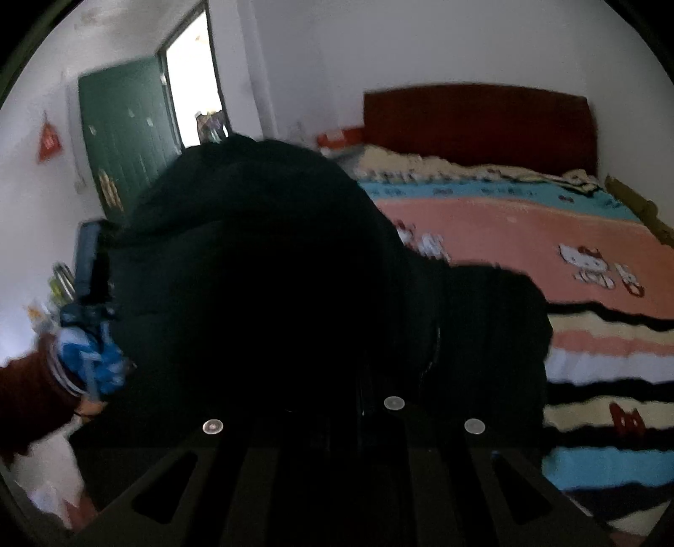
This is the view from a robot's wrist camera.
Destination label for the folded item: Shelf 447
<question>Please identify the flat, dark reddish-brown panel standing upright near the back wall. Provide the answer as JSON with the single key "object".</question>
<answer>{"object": "headboard"}</answer>
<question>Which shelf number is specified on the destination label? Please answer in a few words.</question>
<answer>Shelf 447</answer>
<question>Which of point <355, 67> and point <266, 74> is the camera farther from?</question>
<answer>Point <355, 67></answer>
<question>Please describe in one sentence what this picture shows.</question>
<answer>A large piece of black fabric fills the foreground of a bedroom, with a person's arm at the left and a bed with colourful Hello Kitty bedding behind.</answer>
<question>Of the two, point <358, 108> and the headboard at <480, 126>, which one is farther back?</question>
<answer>Point <358, 108></answer>
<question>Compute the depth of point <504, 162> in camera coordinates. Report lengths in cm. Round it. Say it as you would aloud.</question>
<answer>One hundred eleven centimetres</answer>
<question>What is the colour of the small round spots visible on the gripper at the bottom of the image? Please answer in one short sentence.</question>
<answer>The round spots are light grey.</answer>
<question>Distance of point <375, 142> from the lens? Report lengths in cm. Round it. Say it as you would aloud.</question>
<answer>One hundred forty-four centimetres</answer>
